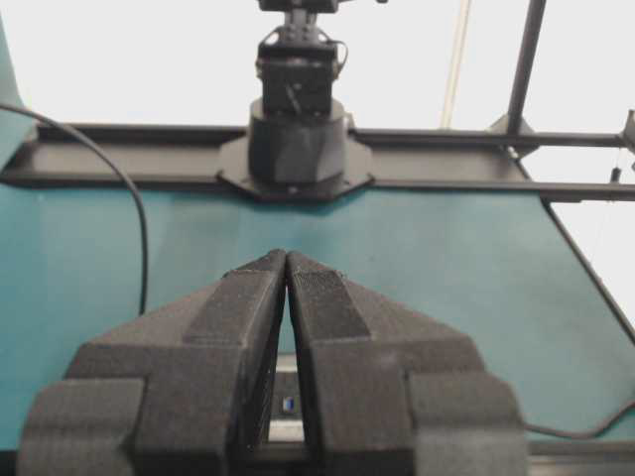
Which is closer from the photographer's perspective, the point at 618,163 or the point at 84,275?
the point at 84,275

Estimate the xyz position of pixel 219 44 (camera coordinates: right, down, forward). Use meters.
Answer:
(-0.177, -0.392, 1.299)

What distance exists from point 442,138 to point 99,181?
0.487 meters

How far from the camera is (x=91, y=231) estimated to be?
70.5 centimetres

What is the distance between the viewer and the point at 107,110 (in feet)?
4.483

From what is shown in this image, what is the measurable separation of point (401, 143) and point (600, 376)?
19.61 inches

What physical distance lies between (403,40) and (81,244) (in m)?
0.937

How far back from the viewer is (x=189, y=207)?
0.756 meters

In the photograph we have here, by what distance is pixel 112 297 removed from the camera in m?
0.601

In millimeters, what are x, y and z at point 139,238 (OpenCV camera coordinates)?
(-183, 4, 695)

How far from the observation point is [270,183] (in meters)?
0.760

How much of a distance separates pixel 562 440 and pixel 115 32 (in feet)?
3.780

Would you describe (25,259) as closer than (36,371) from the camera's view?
No

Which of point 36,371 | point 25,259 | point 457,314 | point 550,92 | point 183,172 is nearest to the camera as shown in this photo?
point 36,371

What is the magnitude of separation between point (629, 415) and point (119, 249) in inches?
19.80

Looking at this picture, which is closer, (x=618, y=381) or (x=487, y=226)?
(x=618, y=381)

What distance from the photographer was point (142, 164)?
0.859 meters

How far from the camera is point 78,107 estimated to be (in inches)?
53.56

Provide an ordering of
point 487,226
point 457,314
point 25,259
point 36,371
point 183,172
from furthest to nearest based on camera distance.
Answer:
point 183,172
point 487,226
point 25,259
point 457,314
point 36,371

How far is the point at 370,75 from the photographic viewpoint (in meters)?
1.413

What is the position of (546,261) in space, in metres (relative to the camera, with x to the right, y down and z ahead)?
(0.254, 0.028, 0.668)

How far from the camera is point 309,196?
752 mm

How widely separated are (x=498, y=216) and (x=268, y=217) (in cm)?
27.3
